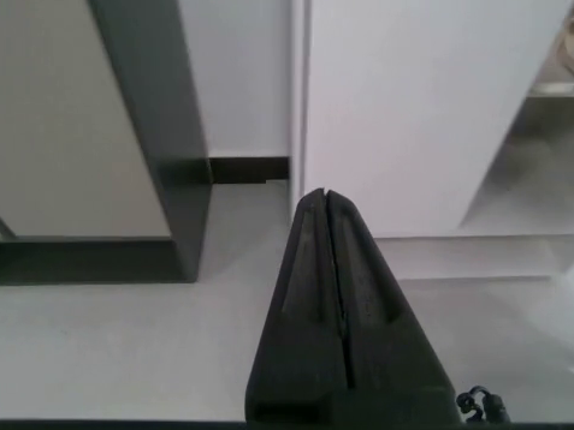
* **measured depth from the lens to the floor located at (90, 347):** 0.63 m
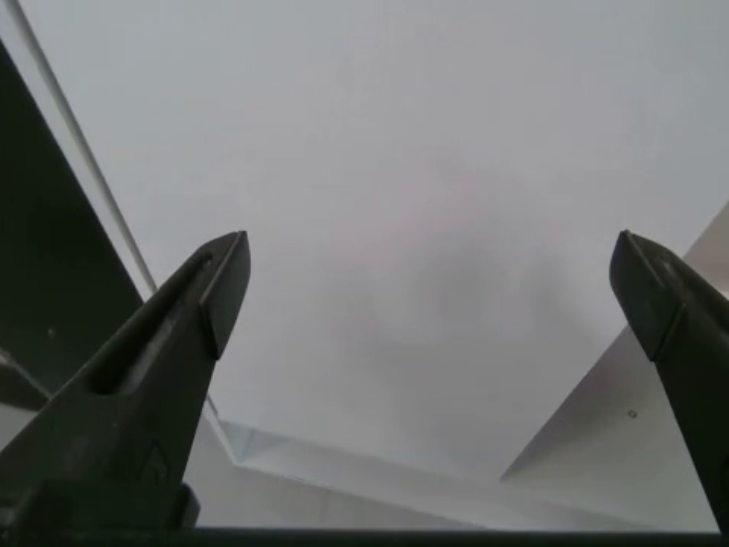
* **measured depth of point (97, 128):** 0.31 m
